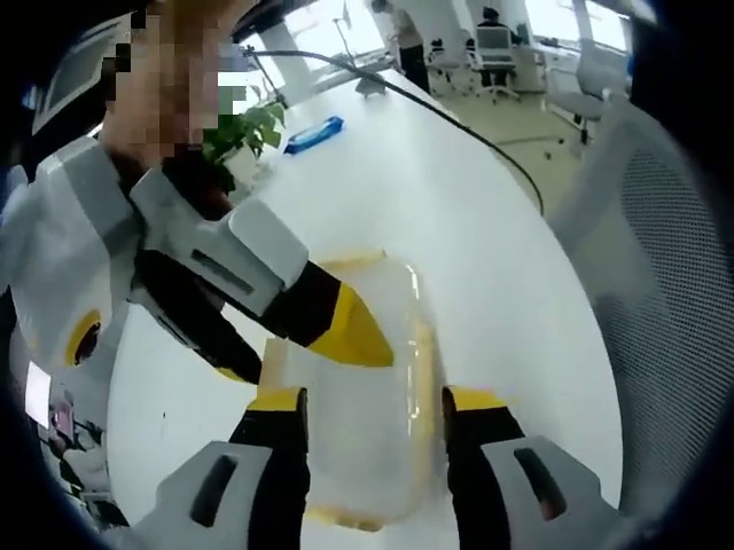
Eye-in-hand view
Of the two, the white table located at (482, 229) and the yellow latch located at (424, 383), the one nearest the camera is the yellow latch.
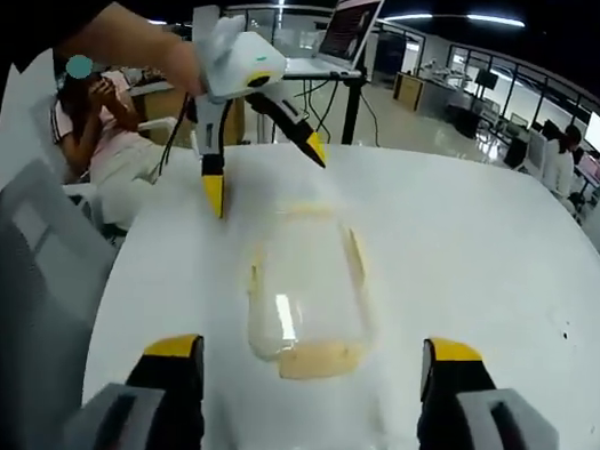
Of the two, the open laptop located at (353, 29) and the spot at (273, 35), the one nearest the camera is the open laptop located at (353, 29).
